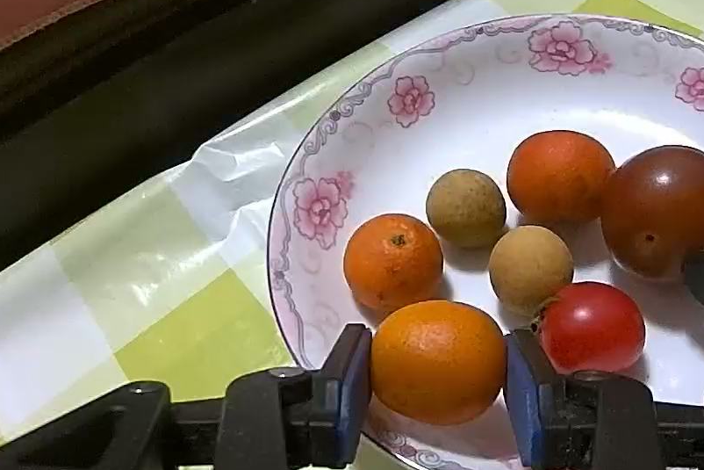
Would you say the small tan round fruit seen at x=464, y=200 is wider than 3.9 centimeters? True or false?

False

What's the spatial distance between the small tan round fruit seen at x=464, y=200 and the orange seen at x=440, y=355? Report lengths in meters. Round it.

0.07 meters

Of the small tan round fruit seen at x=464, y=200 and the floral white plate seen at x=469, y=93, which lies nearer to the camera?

The small tan round fruit

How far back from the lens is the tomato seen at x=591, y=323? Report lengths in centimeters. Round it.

16 centimeters

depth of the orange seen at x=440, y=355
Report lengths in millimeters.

136 millimeters

